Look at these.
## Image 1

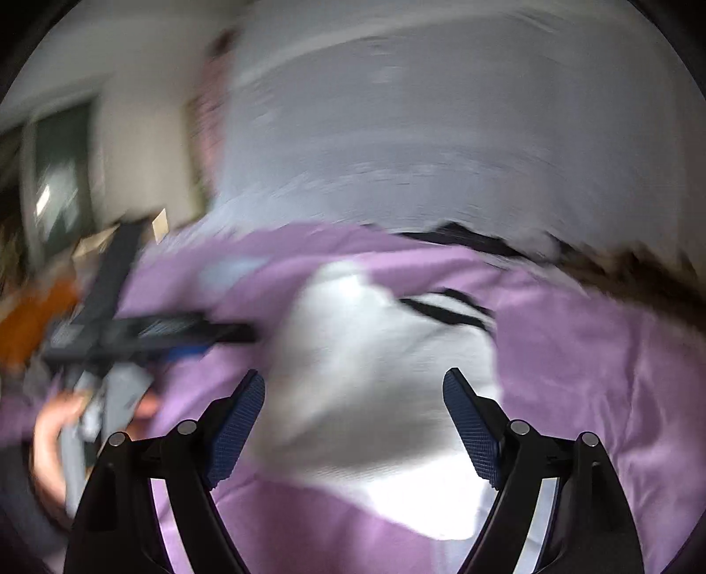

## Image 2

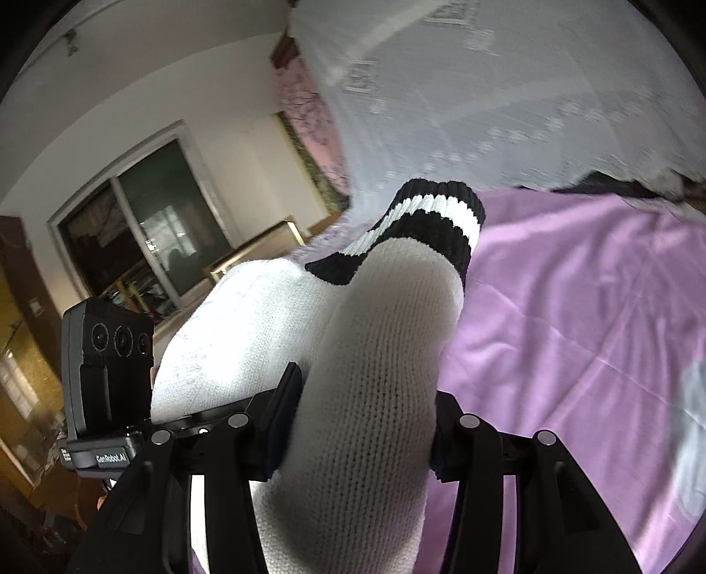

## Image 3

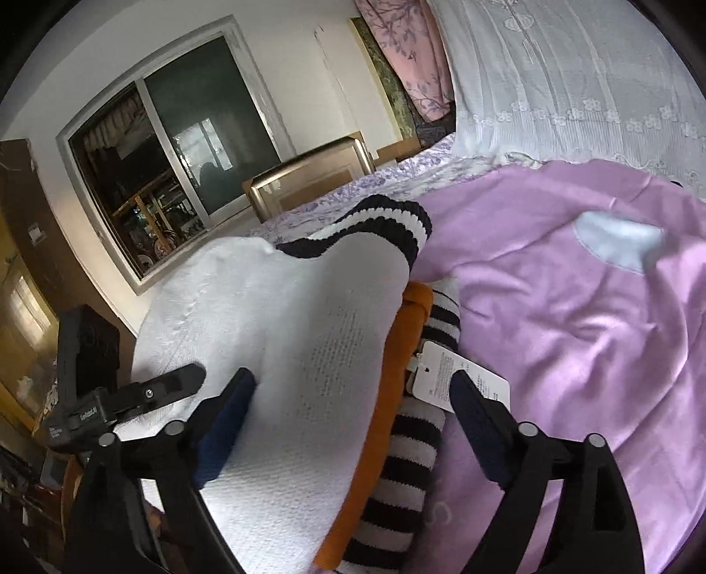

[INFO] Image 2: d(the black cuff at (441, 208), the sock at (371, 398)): 0.118 metres
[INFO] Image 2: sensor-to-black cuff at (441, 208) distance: 0.150 metres
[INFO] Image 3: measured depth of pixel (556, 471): 0.053 metres
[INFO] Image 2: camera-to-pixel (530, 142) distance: 0.488 metres
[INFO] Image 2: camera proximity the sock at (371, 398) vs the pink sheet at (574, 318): the sock
